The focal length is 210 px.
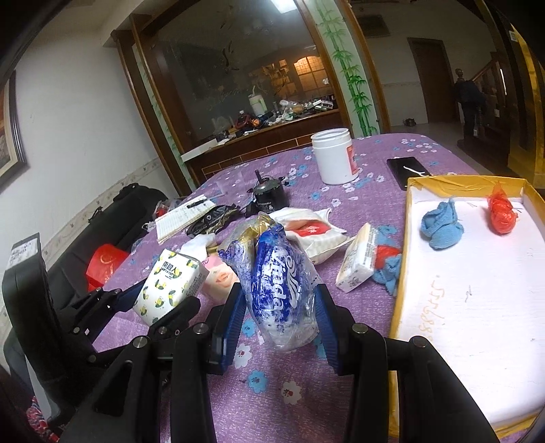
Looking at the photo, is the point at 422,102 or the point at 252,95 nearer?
the point at 252,95

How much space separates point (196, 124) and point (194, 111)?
0.398 ft

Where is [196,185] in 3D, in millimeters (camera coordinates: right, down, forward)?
(-678, -408, 1624)

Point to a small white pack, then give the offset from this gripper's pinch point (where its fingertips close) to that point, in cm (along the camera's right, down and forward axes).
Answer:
(358, 264), offset (7.1, -1.0, 4.8)

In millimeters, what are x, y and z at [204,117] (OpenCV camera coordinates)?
(-596, -946, 1435)

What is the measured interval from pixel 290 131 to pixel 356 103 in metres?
0.500

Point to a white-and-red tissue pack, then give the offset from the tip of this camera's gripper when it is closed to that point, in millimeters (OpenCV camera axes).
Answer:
(313, 232), offset (39, -39, 105)

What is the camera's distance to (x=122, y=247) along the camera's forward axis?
3.505ft

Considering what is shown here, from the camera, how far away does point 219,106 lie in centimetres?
134.9

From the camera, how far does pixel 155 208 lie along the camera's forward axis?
1.352 metres

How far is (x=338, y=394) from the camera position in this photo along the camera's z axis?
0.122 meters

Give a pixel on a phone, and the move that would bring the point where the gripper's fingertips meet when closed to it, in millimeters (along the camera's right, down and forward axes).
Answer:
(407, 170), offset (264, -167, 227)

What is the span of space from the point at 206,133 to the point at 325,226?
5.407ft

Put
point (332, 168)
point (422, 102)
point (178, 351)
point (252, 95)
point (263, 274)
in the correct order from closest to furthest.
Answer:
point (178, 351)
point (263, 274)
point (332, 168)
point (252, 95)
point (422, 102)

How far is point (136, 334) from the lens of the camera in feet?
0.784

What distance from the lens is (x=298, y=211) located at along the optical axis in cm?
27.9

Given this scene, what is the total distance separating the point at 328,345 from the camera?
79 mm

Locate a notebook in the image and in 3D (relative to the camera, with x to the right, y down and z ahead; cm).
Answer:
[182, 218], at (-27.3, -4.6, 56.0)

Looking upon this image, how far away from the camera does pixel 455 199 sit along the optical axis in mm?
232

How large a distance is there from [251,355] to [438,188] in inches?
13.17

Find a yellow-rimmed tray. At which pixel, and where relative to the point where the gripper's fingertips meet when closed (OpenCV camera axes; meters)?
[405, 245], offset (0.120, -0.026, 0.042)

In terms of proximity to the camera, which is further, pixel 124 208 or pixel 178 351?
pixel 124 208

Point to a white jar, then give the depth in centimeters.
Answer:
(336, 155), 38.1 centimeters
